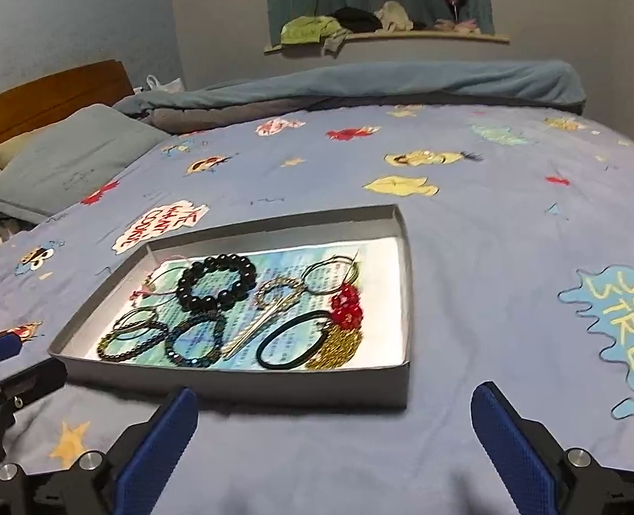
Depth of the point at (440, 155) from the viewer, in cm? 53 cm.
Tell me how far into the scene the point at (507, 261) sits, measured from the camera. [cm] 26 cm.
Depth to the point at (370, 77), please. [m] 1.06 m.
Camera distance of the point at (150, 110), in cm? 124 cm.
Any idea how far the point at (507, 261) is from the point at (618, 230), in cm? 17 cm.
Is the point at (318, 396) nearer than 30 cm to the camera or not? Yes.
